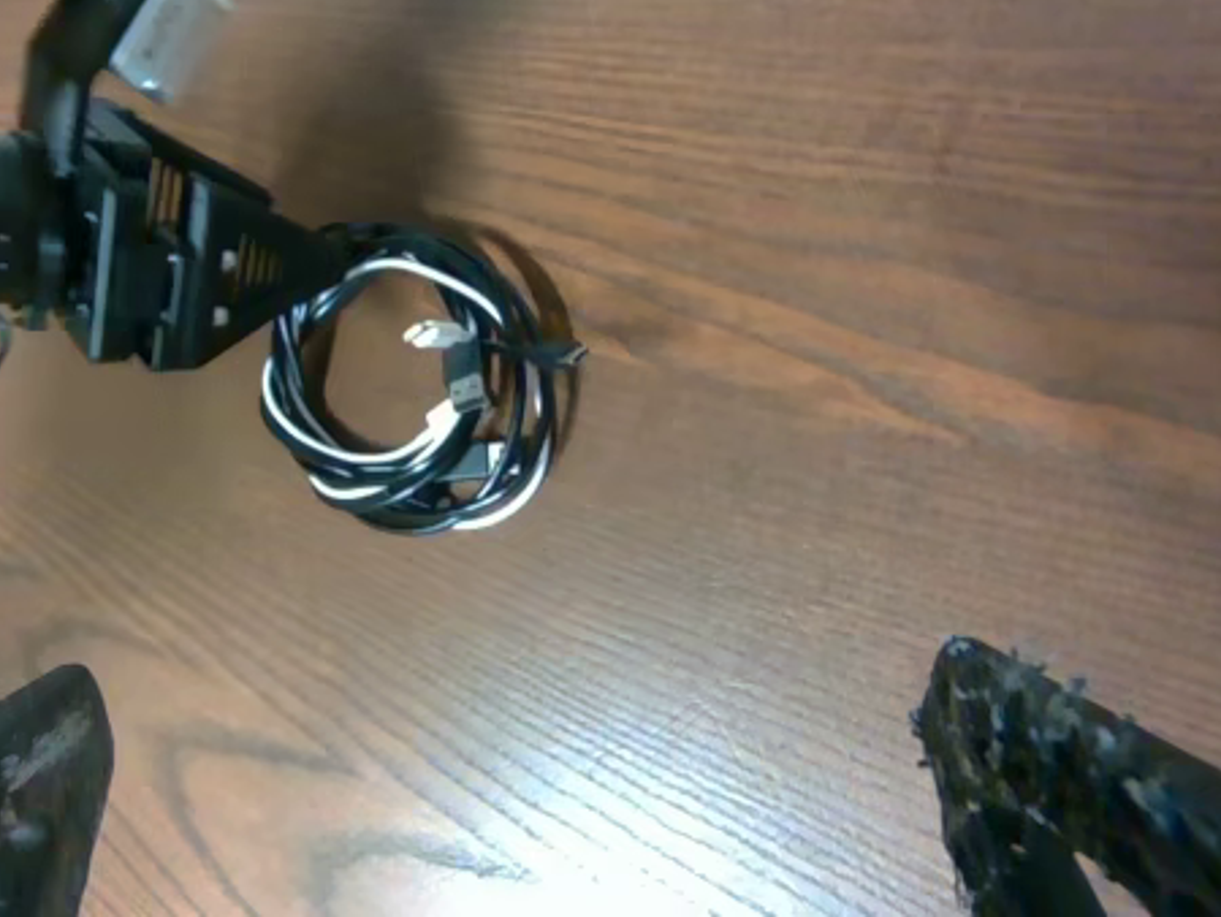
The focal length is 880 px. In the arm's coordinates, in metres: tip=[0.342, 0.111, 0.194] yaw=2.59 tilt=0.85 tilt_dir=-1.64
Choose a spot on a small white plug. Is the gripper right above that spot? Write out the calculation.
Small white plug: pixel (440, 340)
Where the gripper would land: (806, 713)
Offset right in the picture ~ -0.119 m
Offset up in the picture ~ 0.137 m
Picture right, in the arm's axes = (cos(yaw), sin(yaw)) = (cos(2.59), sin(2.59)) = (-0.852, 0.524)
Picture up, in the arm's axes = (-sin(yaw), cos(yaw)) = (-0.524, -0.852)
Move = offset right * picture right + offset up * picture up = -0.119 * (-0.852, 0.524) + 0.137 * (-0.524, -0.852) = (0.030, -0.179) m
Goal = tip + move = (0.342, 0.111) + (0.030, -0.179) = (0.372, -0.068) m
Length of the move = sqrt(0.030**2 + (-0.179)**2) = 0.181 m
Lined up (within 0.02 m)? 0.181 >= 0.02, so no
